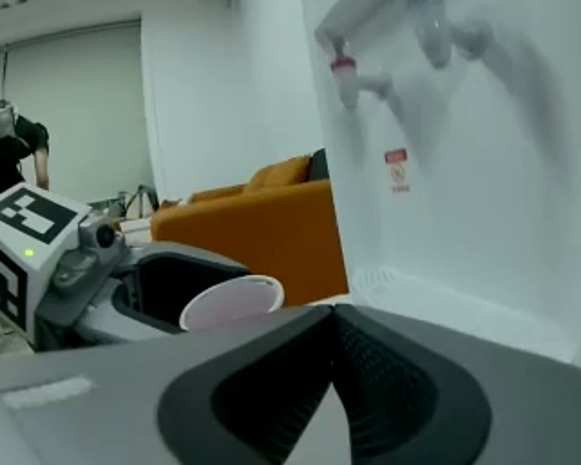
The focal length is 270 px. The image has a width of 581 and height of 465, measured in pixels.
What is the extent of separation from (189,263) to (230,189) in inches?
78.18

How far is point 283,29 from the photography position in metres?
1.359

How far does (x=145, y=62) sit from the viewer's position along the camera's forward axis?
7.657ft

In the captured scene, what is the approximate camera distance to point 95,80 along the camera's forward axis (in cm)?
243.7

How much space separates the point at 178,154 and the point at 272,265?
7.585 ft

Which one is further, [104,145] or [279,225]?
[104,145]

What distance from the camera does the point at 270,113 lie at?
1.994 metres

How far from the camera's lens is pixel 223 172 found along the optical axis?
2679 millimetres

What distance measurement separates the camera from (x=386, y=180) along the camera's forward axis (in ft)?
0.891

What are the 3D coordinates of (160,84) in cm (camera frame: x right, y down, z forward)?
(-135.2, -140.2, 240.7)

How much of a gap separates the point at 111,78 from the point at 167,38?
0.763m

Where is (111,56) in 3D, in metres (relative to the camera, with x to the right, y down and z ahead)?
(-2.047, -1.776, 2.415)

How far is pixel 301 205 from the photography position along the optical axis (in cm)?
65.4

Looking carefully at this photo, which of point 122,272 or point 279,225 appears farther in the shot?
point 279,225

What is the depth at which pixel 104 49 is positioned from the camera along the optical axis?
2.373m

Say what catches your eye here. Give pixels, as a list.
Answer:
- cup (234, 299)

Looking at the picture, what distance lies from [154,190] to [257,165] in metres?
1.106

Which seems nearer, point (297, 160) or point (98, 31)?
point (297, 160)
